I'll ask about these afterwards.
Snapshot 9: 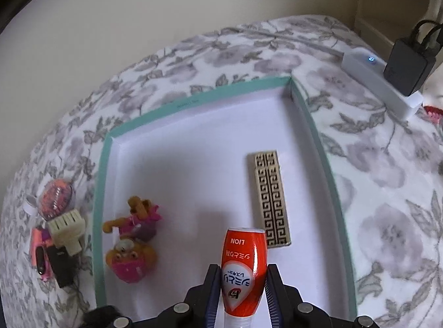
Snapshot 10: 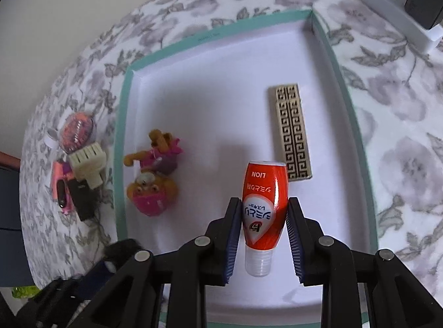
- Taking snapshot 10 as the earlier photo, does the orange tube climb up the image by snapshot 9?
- no
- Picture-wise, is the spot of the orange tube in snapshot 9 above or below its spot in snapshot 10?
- below
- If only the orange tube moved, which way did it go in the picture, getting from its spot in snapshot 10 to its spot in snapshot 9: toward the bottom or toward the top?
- toward the bottom
